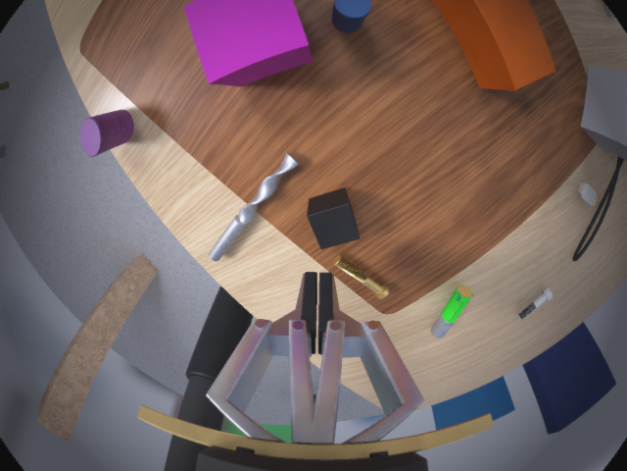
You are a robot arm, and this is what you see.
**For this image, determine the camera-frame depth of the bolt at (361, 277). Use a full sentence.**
In camera coordinates, the bolt at (361, 277) has a depth of 169 mm.

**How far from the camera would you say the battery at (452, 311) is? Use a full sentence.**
In camera coordinates, the battery at (452, 311) has a depth of 186 mm.

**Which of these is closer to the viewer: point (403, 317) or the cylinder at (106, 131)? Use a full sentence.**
Between point (403, 317) and the cylinder at (106, 131), the lens is nearest to the cylinder at (106, 131).

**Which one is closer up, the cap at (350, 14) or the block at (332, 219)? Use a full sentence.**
For the cap at (350, 14) versus the block at (332, 219), closer to the camera is the cap.

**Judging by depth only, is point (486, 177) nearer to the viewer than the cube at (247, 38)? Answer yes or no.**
No

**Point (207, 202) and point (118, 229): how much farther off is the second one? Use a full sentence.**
Subtracting the depth of point (207, 202) from that of point (118, 229) gives 1013 mm.

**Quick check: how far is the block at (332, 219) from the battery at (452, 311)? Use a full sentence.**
A string stretched from the block at (332, 219) to the battery at (452, 311) would measure 158 mm.

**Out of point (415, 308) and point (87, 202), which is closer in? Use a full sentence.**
In this photo, of point (415, 308) and point (87, 202), the one closer to the camera is point (415, 308).

